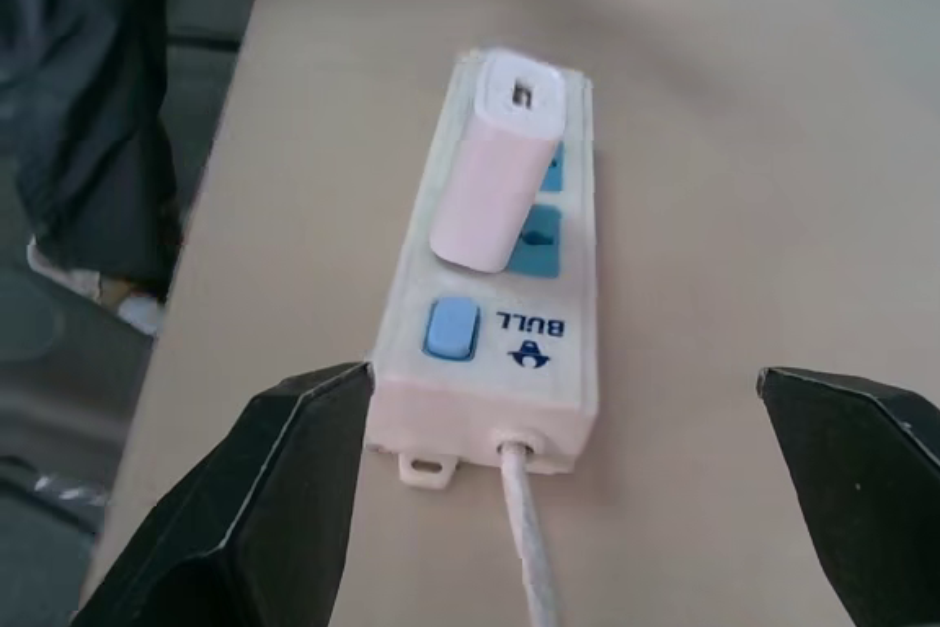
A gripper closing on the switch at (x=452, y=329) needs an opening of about 1.3 cm.
